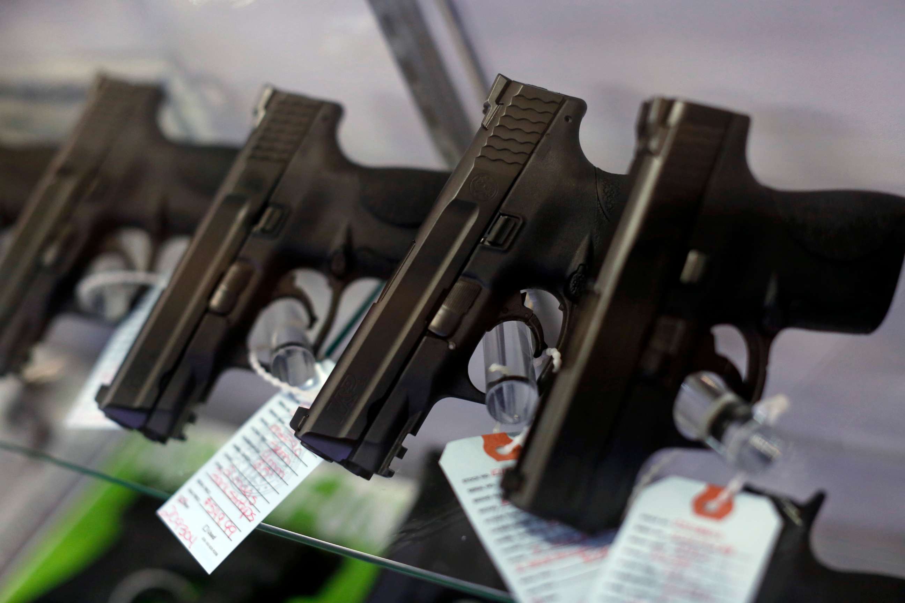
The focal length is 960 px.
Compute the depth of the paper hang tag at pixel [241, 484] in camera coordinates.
37.6 centimetres
